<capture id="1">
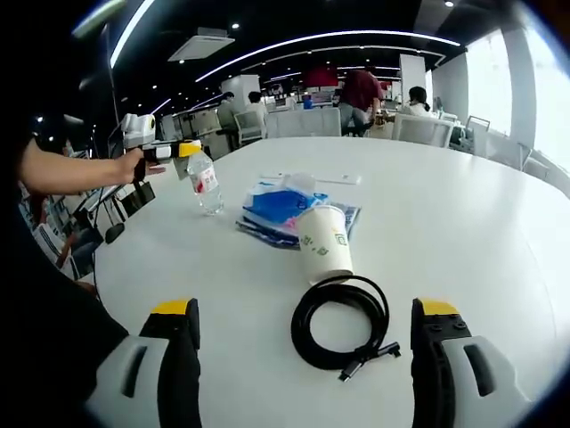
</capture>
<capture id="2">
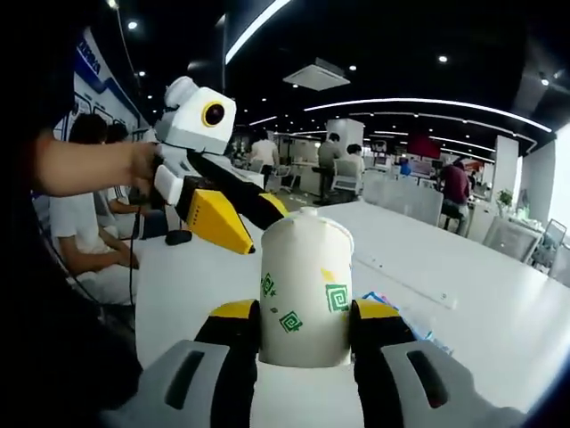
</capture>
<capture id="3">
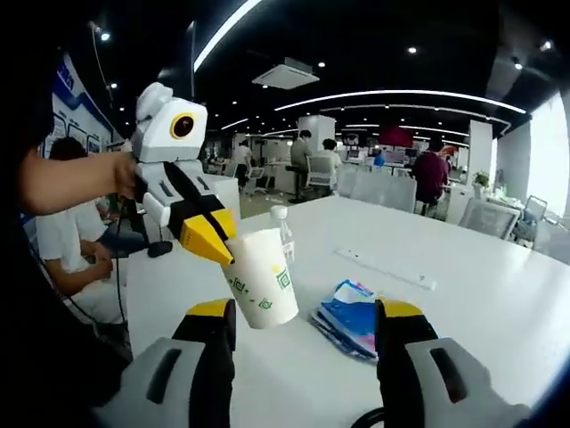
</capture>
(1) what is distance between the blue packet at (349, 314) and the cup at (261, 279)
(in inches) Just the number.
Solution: 7.5
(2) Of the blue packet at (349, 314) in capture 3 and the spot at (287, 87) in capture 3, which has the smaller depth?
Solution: blue packet at (349, 314) in capture 3
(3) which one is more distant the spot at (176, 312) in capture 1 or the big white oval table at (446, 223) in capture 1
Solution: big white oval table at (446, 223) in capture 1
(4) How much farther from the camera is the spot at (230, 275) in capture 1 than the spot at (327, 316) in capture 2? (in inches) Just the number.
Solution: 6.8
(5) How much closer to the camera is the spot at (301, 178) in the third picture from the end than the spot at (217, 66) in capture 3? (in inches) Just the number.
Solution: 83.8
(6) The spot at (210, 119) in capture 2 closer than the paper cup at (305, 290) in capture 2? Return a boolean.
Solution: False
